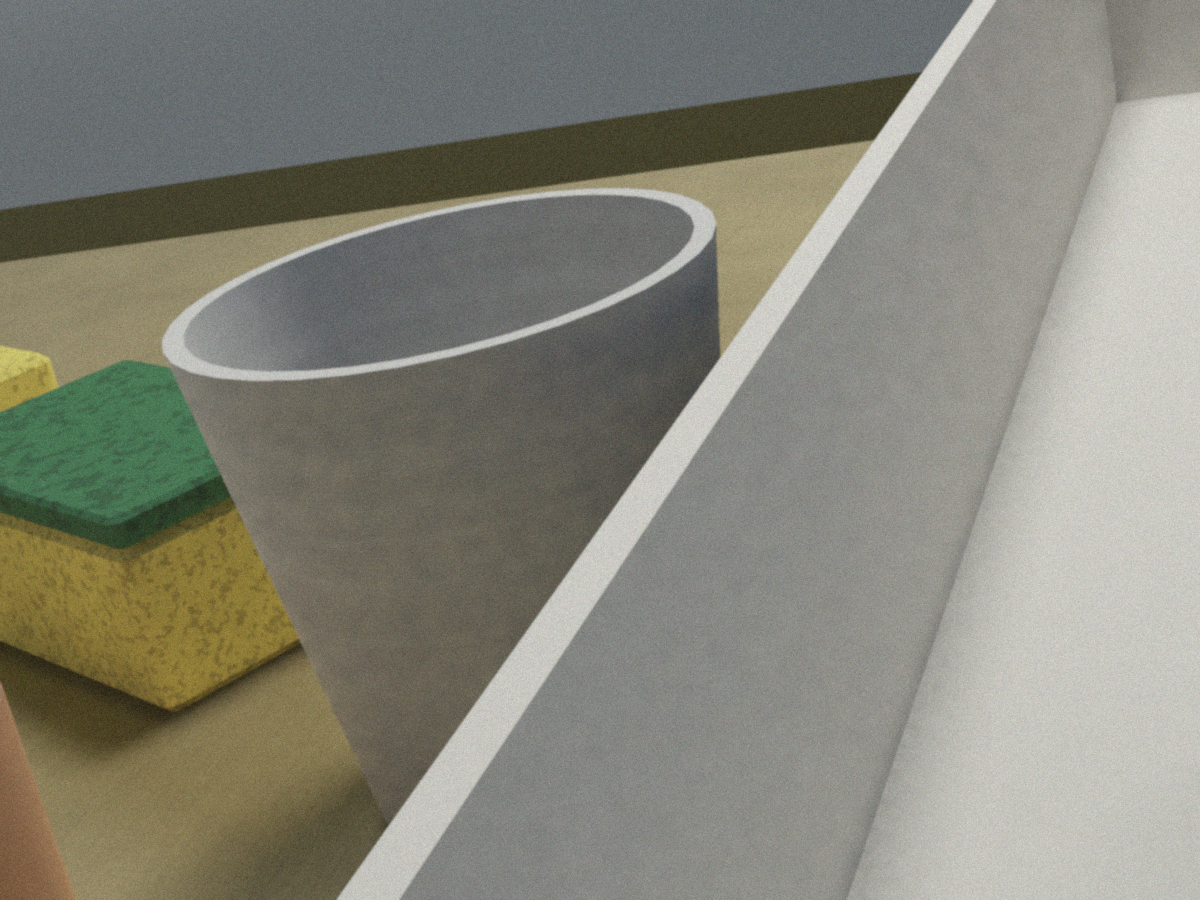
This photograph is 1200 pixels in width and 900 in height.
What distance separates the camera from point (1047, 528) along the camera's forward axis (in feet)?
1.135

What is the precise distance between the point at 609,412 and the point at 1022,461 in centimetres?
13.9

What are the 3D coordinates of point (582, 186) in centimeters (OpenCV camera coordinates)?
(-0.6, -8.6, 66.3)

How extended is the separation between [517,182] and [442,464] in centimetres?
455.5

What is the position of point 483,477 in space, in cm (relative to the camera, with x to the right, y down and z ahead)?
(-1.5, 0.3, 25.6)

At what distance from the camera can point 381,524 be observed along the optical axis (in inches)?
10.25

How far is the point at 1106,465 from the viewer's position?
365mm

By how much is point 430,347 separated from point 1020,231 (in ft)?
0.509

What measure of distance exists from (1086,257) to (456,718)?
0.257 metres

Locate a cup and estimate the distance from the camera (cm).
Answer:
(447, 447), 25.4 cm

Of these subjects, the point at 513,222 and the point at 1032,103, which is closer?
the point at 513,222

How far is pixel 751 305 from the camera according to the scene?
0.506 m

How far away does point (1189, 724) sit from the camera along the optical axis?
279 millimetres

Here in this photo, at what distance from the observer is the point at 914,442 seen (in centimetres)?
31.3

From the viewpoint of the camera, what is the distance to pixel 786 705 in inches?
9.36

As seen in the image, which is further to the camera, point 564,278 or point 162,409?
point 162,409

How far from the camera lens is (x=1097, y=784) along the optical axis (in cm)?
27.0

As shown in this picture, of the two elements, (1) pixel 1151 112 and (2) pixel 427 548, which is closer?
(2) pixel 427 548
